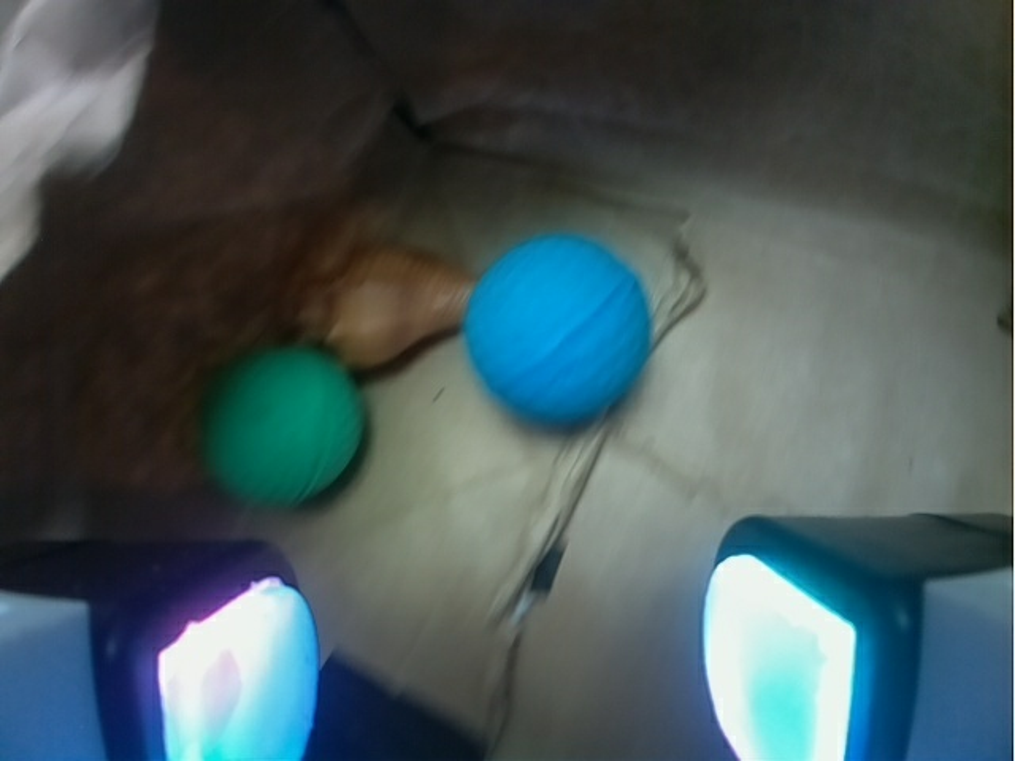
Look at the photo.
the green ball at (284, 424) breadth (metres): 0.04
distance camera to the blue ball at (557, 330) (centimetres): 10
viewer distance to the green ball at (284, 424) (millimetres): 124
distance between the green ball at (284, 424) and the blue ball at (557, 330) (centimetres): 7
